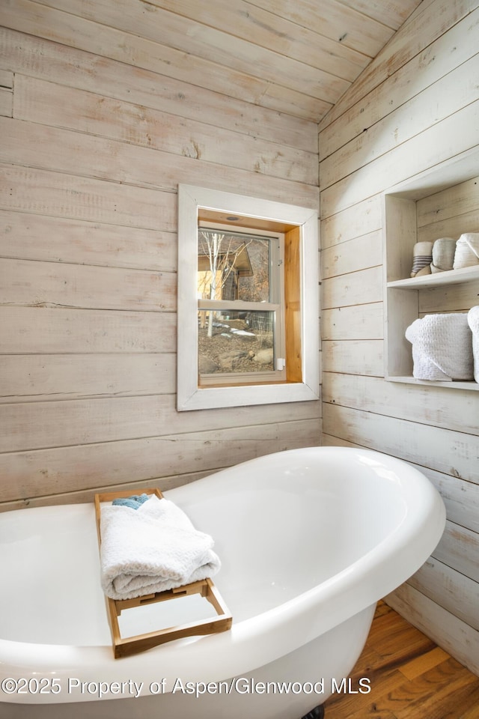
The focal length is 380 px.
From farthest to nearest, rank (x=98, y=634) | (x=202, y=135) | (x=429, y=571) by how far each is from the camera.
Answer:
(x=202, y=135)
(x=429, y=571)
(x=98, y=634)

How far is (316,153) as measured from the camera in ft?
6.56

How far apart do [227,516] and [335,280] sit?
3.95 ft

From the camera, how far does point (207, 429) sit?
1.71 meters

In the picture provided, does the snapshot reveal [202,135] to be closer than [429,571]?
No

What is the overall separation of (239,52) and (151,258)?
35.9 inches

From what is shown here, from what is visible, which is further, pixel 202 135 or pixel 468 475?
pixel 202 135

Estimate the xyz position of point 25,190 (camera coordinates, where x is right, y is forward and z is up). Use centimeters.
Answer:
(-78, 139, 61)

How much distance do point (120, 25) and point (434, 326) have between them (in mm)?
1582

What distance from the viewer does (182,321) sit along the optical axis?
1640mm

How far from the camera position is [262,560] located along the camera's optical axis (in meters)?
1.39

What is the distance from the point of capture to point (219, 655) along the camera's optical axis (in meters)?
0.69

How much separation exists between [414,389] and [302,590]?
842 mm

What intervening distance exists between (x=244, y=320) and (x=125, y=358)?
2.27 ft

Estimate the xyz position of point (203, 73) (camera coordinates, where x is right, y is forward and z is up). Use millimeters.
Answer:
(-152, 1643, 1222)

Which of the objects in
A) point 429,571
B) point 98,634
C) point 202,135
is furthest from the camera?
point 202,135

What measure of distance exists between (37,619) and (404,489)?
1.13m

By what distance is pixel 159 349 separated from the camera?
1.61 metres

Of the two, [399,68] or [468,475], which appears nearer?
[468,475]

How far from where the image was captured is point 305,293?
1.96 metres

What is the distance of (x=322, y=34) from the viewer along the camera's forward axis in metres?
1.54

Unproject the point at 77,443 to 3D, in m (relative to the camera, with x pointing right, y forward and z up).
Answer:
(-0.62, 1.48, -0.32)

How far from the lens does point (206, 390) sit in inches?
66.6
